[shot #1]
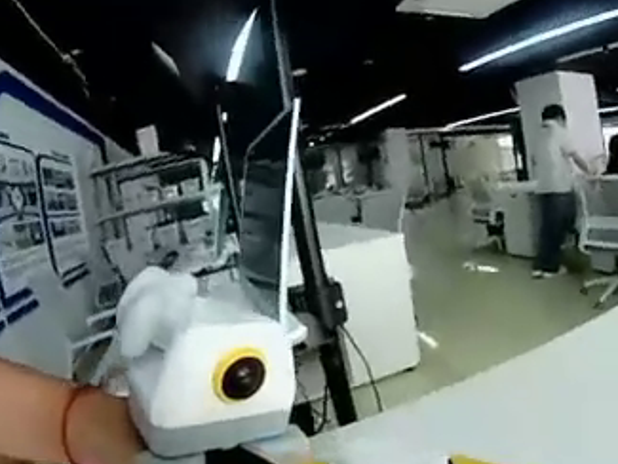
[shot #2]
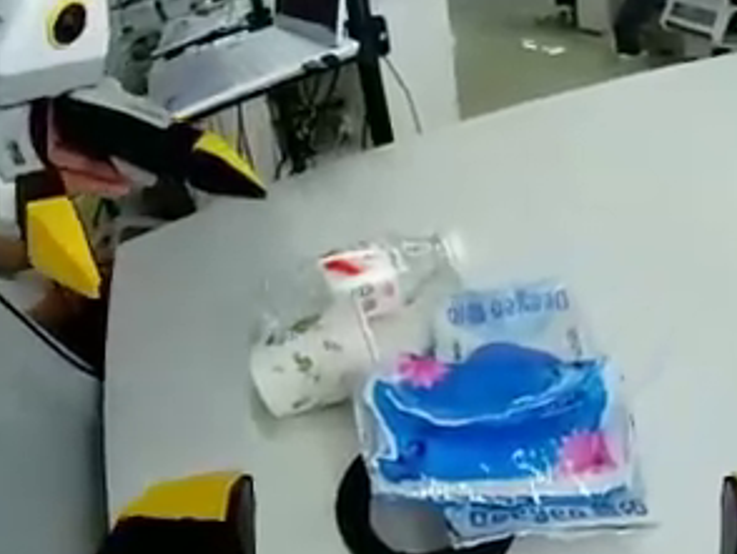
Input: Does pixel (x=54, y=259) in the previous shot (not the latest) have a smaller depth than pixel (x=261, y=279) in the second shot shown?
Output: no
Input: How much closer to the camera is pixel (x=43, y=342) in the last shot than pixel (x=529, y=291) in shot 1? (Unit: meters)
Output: 2.38
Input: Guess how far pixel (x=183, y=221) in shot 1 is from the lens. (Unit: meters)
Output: 4.34
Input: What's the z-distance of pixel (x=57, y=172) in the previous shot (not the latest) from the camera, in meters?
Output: 3.21
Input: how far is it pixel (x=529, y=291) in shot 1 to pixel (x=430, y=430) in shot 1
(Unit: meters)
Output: 2.86
